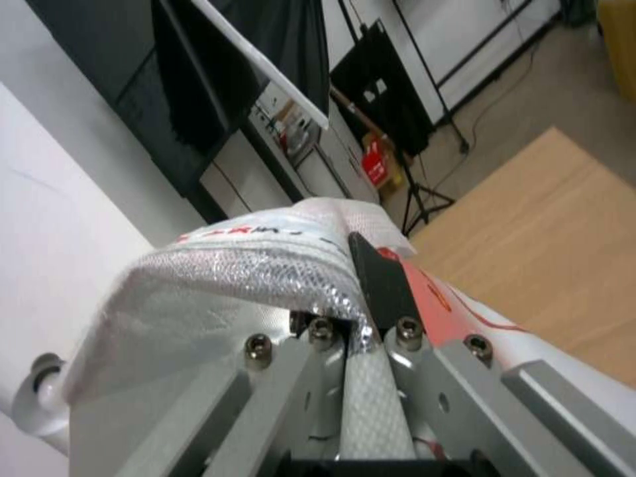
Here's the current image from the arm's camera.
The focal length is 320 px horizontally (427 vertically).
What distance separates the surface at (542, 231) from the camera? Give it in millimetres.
498 millimetres.
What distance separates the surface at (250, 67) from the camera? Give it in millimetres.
1246 millimetres.
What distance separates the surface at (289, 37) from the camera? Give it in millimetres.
1096 millimetres.
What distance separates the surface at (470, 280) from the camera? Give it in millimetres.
550 millimetres.
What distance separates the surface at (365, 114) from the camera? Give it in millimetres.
2657 millimetres.
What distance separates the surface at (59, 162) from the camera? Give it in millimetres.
769 millimetres.
